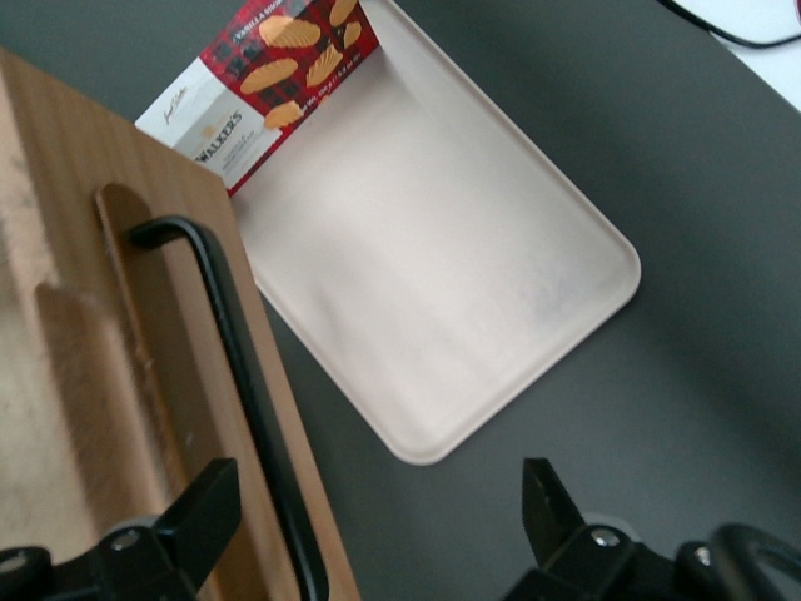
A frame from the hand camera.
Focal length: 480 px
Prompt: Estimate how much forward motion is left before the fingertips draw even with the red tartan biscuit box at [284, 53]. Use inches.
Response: 10

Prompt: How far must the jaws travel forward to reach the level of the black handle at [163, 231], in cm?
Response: 4

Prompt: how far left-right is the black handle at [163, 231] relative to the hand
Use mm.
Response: 86 to the left

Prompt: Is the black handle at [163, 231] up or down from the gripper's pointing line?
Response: up

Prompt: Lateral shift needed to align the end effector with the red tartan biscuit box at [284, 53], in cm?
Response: 9 to the left

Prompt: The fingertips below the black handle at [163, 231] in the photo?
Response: yes

